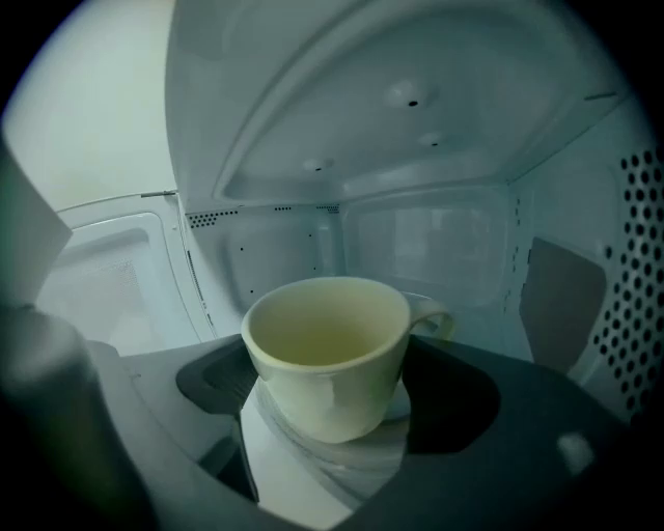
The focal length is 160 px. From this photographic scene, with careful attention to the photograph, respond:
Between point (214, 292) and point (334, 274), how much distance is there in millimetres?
231

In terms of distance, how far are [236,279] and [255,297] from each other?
1.59 inches

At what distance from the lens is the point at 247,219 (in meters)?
0.203

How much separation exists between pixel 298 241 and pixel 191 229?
6.61 inches

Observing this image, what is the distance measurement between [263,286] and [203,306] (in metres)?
0.088

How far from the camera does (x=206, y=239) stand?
163 millimetres

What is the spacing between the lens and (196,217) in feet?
0.494

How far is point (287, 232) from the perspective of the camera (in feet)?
0.851

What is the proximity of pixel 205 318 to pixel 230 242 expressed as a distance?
0.109 m

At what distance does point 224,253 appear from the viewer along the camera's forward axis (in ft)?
0.600

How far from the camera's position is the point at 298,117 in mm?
84

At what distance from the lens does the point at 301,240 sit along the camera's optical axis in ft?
0.927

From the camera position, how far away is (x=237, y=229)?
0.632ft

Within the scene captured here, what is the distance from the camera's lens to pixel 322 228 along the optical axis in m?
0.319

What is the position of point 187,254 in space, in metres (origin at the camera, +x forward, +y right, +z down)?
(0.151, -0.173, -0.005)

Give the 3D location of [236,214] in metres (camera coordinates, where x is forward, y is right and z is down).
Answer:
(0.189, -0.127, -0.060)

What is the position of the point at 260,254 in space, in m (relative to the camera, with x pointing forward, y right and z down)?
(0.224, -0.104, -0.006)
